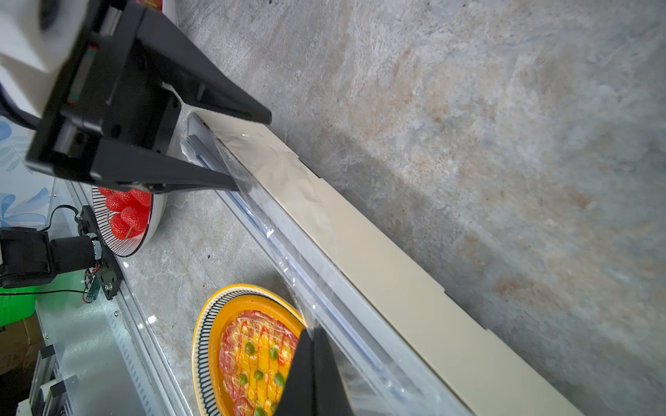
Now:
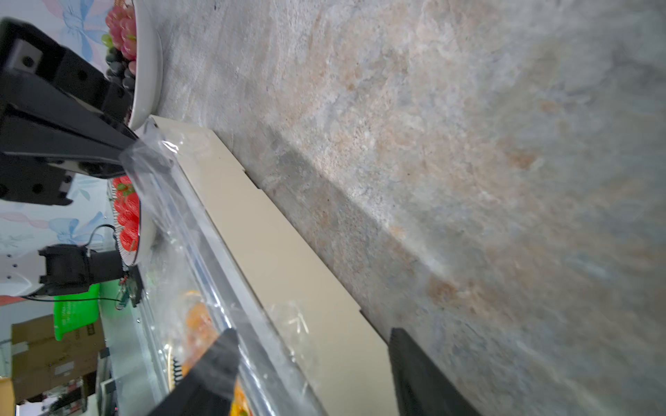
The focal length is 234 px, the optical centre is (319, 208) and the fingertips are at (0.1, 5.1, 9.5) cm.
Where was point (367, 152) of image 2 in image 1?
[448, 176]
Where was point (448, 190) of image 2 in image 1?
[521, 215]
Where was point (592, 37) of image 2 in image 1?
[638, 129]
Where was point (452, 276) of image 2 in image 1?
[517, 277]
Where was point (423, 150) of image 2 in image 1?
[502, 182]
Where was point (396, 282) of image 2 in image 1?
[467, 281]
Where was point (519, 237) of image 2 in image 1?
[573, 253]
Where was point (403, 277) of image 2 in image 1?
[473, 277]
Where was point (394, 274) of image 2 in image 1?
[465, 274]
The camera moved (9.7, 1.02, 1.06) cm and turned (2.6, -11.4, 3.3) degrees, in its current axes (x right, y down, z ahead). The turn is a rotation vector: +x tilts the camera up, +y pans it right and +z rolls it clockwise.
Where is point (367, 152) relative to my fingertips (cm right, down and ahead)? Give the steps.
Match in image 1: (448, 176)
Lens distortion: small
Without the rotation = (448, 176) rotated by (-2.6, 11.4, -3.3) degrees = (514, 173)
Shift in x = 514 - 367 = 147 px
Pixels from centre = 514 - 319 = 195 px
Depth = (focal length · move right - pixels from centre · move ahead) / shift = (234 · 9.7 - 195 · 1.06) / 147 = (2269.8 - 206.7) / 147 = 2063.1 / 147 = 14.0 cm
Right of the camera ≈ 2.9 cm
Down from the camera ≈ -3.1 cm
From the fingertips = (right, down, depth) - fingertips = (2.9, -3.1, 14.0) - (0.1, 5.1, 9.5) = (2.8, -8.2, 4.5) cm
Is that point where the fingertips would close? no
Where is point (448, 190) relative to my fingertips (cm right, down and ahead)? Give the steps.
Match in image 1: (521, 215)
Lens distortion: small
Without the rotation = (521, 215) rotated by (-2.6, 11.4, -3.3) degrees = (622, 213)
Shift in x = 622 - 448 = 174 px
Pixels from centre = 622 - 319 = 303 px
Depth = (focal length · move right - pixels from centre · move ahead) / shift = (234 · 9.7 - 303 · 1.06) / 174 = (2269.8 - 321.18) / 174 = 1948.62 / 174 = 11.2 cm
Right of the camera = (x - centre x) · depth / focal length = (448 - 319) · 11.2 / 234 = 6.2 cm
Down from the camera = (y - centre y) · depth / focal length = (190 - 208) · 11.2 / 234 = -0.9 cm
From the fingertips = (right, down, depth) - fingertips = (6.2, -0.9, 11.2) - (0.1, 5.1, 9.5) = (6.1, -6.0, 1.7) cm
Is that point where the fingertips would close? no
